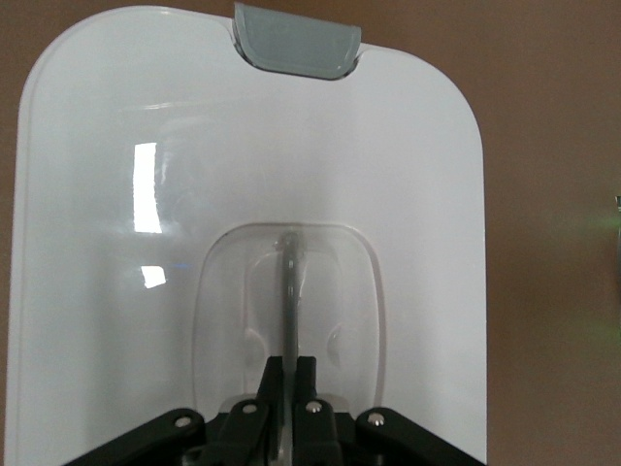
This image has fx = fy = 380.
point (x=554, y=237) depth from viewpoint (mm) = 390
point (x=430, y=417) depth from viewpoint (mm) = 208
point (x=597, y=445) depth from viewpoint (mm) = 408
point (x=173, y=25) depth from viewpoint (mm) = 185
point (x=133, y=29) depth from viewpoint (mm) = 179
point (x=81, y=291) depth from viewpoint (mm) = 167
